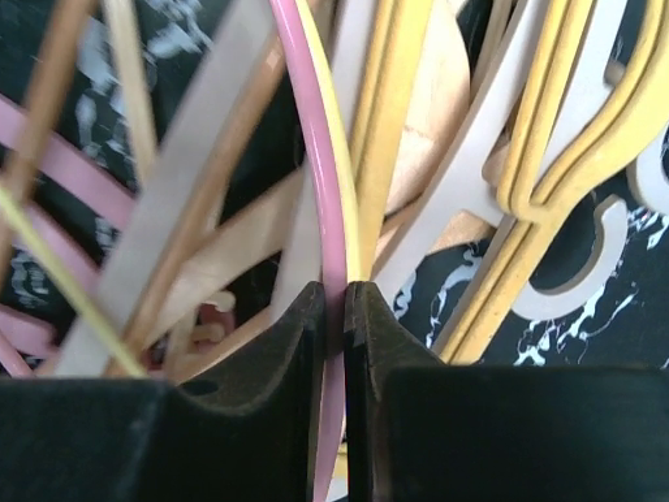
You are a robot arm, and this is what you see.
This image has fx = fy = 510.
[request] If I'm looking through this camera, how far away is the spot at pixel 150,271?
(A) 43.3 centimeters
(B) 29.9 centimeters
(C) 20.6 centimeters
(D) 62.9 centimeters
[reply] (C)
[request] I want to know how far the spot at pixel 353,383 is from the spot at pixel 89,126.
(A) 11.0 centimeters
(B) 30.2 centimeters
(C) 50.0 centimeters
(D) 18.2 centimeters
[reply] (D)
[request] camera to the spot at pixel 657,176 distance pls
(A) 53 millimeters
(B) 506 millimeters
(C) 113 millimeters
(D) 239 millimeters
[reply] (D)
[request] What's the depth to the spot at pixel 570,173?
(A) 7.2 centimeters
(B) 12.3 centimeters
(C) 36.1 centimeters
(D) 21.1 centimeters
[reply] (D)
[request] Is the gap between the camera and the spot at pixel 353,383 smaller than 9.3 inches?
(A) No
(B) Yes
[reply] (B)
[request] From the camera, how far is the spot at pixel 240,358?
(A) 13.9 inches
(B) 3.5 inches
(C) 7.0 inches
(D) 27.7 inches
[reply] (B)
